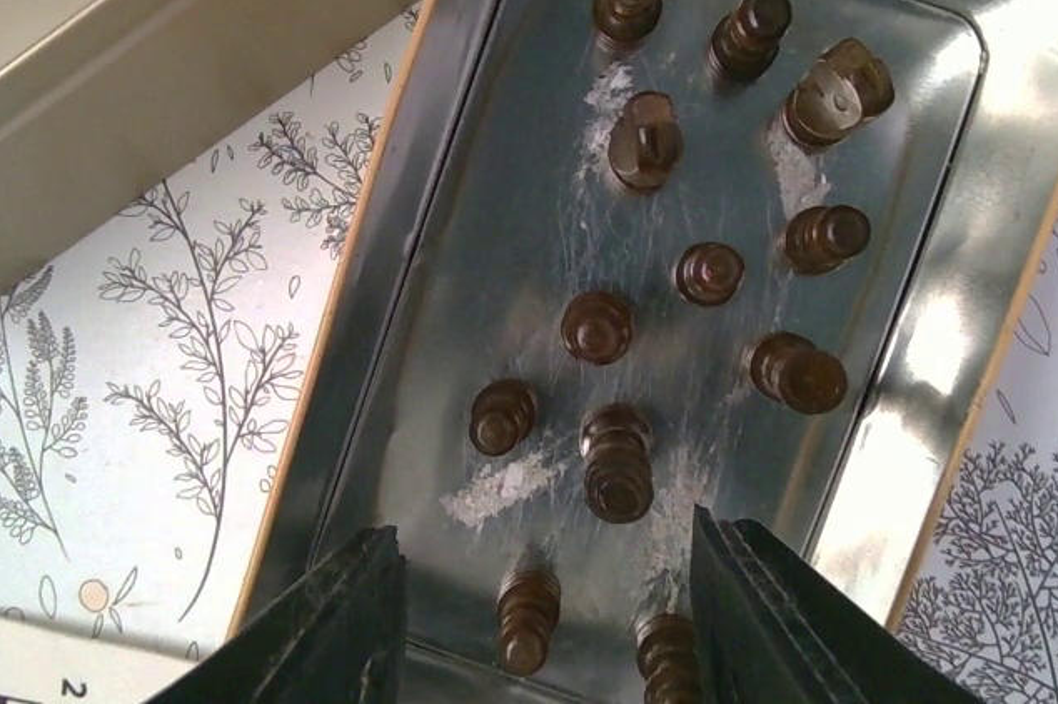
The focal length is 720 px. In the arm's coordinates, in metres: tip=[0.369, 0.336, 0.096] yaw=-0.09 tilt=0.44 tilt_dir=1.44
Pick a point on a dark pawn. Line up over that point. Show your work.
Dark pawn: at (798, 374)
Going straight down, the gripper lands at: (562, 447)
Gap right in the picture ≈ 0.047 m
Gap up in the picture ≈ 0.020 m
Picture right, in the arm's axes = (cos(yaw), sin(yaw)) = (cos(-0.09), sin(-0.09)) = (0.996, -0.090)
Picture up, in the arm's axes = (-sin(yaw), cos(yaw)) = (0.090, 0.996)
Move = gap right × picture right + gap up × picture up = 0.047 × (0.996, -0.090) + 0.020 × (0.090, 0.996) = (0.049, 0.016) m
New position = tip + move = (0.369, 0.336) + (0.049, 0.016) = (0.418, 0.352) m
Distance to move = √(0.049² + 0.016²) = 0.052 m
Lined up to begin with (within 0.02 m)? 0.052 ≥ 0.02, so no
